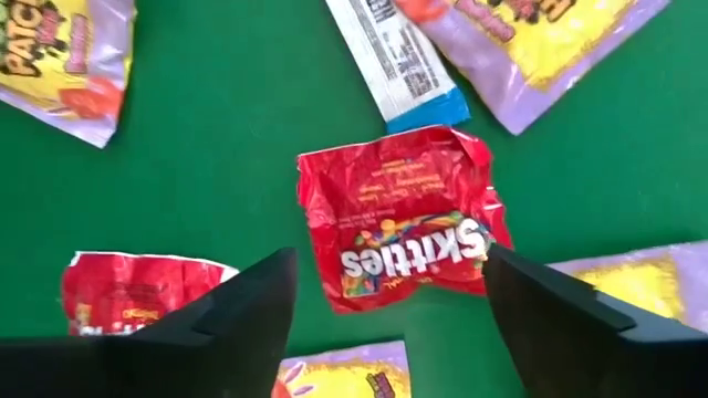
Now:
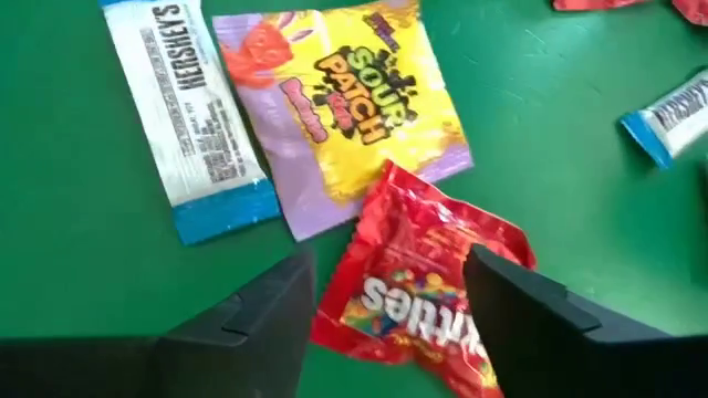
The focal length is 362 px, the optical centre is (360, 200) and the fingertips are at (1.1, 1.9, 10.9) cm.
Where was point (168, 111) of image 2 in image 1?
[371, 43]
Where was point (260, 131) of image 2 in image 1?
[451, 54]
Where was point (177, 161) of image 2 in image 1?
[384, 85]
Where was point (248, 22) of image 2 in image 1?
out of view
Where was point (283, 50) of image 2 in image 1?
out of view
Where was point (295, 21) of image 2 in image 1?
out of view
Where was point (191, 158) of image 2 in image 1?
[394, 80]
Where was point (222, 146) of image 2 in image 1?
[417, 65]
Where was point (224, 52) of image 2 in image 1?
out of view
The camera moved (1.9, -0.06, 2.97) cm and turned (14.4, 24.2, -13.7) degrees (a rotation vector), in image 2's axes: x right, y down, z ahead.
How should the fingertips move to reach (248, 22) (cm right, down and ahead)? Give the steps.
Match in image 1: out of view, so can't triangulate
Estimated depth ≈ 12.6 cm
Right of the camera = (x - centre x) * depth / focal length = (248 - 360) * 12.6 / 362 = -3.9 cm
Down from the camera = (y - centre y) * depth / focal length = (22 - 200) * 12.6 / 362 = -6.2 cm
Offset = (right, down, depth) - fingertips = (-3.9, -6.2, 12.6) - (1.1, 1.9, 10.9) = (-5.0, -8.1, 1.7) cm
Between the fingers? no
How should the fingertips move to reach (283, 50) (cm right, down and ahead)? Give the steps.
Match in image 1: out of view, so can't triangulate
Estimated depth ≈ 12.9 cm
Right of the camera = (x - centre x) * depth / focal length = (283 - 360) * 12.9 / 362 = -2.7 cm
Down from the camera = (y - centre y) * depth / focal length = (50 - 200) * 12.9 / 362 = -5.3 cm
Offset = (right, down, depth) - fingertips = (-2.7, -5.3, 12.9) - (1.1, 1.9, 10.9) = (-3.8, -7.2, 2.0) cm
Between the fingers? no
